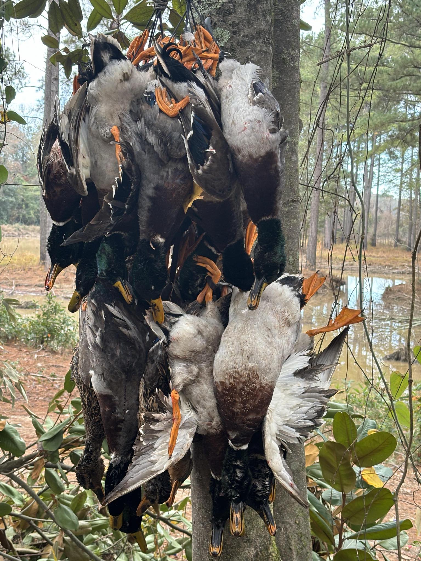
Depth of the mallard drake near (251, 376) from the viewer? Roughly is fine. 131 centimeters
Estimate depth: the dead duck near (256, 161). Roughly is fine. 131 centimeters
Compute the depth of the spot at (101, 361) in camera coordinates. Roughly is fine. 146 centimeters
